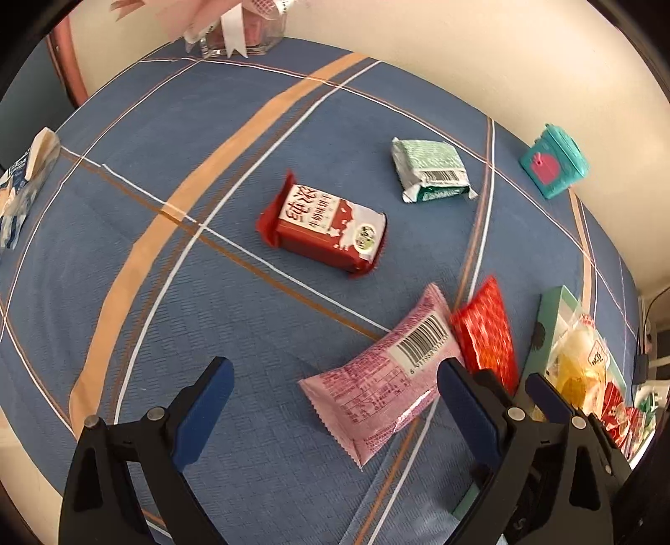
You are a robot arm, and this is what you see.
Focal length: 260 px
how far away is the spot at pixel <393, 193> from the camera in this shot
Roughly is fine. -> ~0.20 m
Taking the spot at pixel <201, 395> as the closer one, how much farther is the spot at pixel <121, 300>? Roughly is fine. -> ~0.06 m
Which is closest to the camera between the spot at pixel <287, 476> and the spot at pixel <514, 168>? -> the spot at pixel <287, 476>
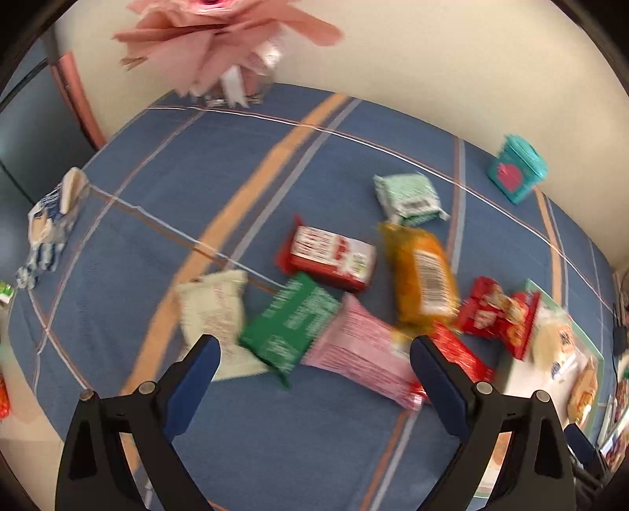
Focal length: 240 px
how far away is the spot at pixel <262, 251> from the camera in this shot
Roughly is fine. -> ~0.22 m
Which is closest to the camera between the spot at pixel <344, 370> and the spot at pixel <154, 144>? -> the spot at pixel <344, 370>
